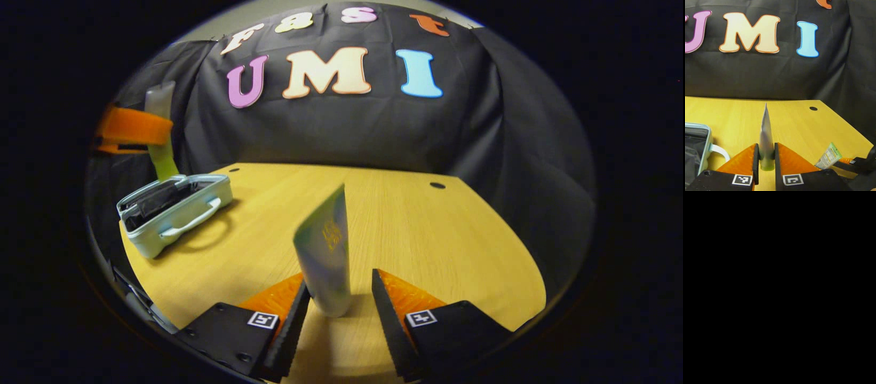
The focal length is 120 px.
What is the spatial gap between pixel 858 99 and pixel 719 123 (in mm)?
857

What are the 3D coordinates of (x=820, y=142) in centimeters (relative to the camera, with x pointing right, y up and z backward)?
(17.0, -21.7, -42.6)

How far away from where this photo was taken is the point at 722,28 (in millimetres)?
480

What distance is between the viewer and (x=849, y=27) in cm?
63.8

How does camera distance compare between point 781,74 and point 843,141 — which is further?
point 781,74

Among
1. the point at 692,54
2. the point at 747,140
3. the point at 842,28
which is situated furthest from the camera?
the point at 842,28

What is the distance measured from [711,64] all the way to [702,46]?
140 millimetres

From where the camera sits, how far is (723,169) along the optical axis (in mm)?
70

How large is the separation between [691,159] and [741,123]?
0.29m

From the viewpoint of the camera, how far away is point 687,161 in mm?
202

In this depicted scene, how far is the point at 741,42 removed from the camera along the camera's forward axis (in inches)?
21.87

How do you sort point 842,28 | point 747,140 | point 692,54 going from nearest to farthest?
1. point 747,140
2. point 692,54
3. point 842,28

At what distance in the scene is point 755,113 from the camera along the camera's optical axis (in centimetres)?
57.2

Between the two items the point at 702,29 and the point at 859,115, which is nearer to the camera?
the point at 702,29

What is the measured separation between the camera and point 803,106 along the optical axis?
0.72m

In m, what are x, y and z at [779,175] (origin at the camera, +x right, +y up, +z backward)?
(0.002, -0.069, -0.068)

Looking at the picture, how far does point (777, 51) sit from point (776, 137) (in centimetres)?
52.1

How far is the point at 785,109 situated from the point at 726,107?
335 mm

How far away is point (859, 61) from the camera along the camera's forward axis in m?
0.66

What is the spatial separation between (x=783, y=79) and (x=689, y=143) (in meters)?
0.63

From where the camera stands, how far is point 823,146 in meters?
0.40

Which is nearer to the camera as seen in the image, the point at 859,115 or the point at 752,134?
the point at 752,134

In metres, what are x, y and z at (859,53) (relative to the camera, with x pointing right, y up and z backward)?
(0.590, 0.340, -0.649)
